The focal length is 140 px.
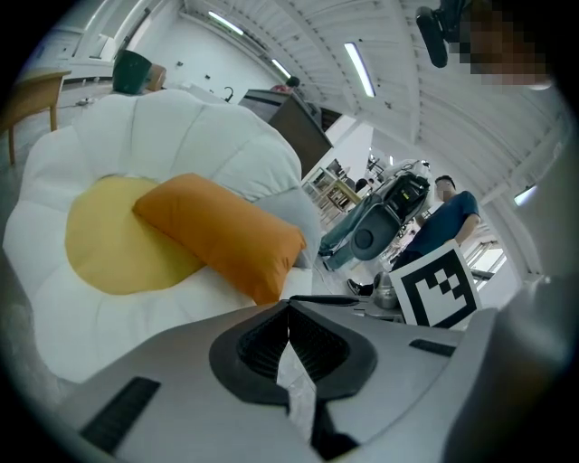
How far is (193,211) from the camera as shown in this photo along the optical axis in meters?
0.201

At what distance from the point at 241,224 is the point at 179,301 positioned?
7.04 inches

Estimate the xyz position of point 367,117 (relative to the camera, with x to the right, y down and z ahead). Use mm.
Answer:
(2127, -3098, 2713)

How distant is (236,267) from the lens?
0.192 meters

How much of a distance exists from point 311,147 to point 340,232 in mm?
832

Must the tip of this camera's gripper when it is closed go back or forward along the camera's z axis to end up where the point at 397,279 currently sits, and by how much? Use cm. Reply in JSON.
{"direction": "back", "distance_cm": 3.1}

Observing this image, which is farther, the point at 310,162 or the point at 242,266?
the point at 310,162

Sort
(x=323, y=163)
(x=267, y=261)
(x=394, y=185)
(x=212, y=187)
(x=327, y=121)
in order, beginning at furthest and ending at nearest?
(x=327, y=121) → (x=323, y=163) → (x=394, y=185) → (x=212, y=187) → (x=267, y=261)

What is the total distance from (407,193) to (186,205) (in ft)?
4.220

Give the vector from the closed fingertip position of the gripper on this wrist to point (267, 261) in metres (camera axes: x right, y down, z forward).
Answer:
(-0.037, -0.012, 0.076)

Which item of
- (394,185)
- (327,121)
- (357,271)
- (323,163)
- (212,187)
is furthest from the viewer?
(327,121)

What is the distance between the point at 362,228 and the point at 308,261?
84.8 cm

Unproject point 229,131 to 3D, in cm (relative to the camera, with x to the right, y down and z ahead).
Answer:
(-19.4, -33.1, 36.9)

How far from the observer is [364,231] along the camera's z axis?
1.005m

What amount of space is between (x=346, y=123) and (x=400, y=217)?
4.150 meters

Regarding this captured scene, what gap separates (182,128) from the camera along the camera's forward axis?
0.312 metres

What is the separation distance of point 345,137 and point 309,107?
9.294ft

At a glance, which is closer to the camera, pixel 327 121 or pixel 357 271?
pixel 357 271

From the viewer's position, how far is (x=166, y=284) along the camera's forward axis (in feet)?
0.659

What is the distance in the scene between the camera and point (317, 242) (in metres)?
0.381

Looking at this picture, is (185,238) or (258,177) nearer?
(185,238)

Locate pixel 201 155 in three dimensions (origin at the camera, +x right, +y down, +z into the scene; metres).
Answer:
(-0.277, -0.243, 0.359)

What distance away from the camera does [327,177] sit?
3314 mm

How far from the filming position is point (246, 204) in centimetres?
23.8

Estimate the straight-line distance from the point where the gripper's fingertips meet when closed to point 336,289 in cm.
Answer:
125.8

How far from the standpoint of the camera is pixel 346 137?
3129 mm

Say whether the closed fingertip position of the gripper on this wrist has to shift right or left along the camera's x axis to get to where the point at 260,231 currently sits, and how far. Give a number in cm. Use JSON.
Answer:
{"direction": "left", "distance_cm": 5.1}
